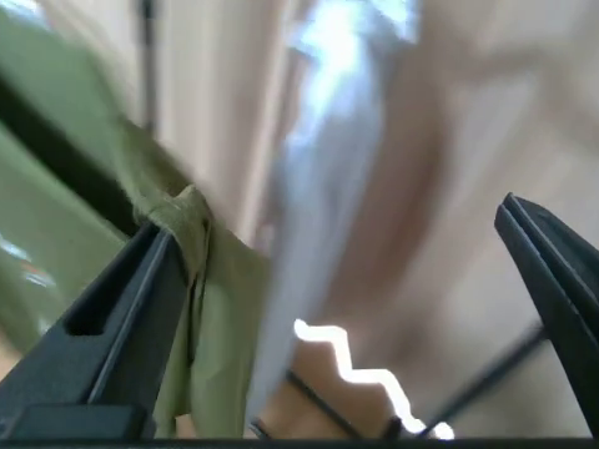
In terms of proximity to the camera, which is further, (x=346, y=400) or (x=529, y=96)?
(x=346, y=400)

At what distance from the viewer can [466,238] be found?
2.359ft

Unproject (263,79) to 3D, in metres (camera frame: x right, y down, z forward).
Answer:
(-0.069, -0.288, 0.810)

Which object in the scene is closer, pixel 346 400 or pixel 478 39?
pixel 478 39

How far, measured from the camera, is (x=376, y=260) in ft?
2.996

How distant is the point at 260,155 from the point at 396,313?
19.42 inches

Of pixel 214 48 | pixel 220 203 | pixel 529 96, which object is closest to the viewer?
pixel 529 96

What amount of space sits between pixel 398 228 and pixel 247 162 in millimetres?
415

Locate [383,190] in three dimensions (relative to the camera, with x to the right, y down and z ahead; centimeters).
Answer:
(16.7, -6.8, 79.3)

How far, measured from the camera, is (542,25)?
19.66 inches

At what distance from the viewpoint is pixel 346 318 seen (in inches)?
43.59

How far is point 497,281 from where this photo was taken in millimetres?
715

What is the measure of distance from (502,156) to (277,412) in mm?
799

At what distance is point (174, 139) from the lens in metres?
1.132

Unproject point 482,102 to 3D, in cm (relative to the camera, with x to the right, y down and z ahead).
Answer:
(27.5, -18.3, 59.4)

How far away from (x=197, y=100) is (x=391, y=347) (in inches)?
31.00

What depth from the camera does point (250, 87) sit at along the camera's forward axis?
0.845 metres

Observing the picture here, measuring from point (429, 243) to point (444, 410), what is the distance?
1.624 feet

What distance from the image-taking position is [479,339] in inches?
31.73

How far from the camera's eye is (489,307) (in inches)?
29.61

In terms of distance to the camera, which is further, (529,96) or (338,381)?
(338,381)

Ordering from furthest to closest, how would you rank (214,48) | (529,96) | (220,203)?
(220,203) > (214,48) > (529,96)

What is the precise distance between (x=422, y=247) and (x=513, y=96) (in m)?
0.334
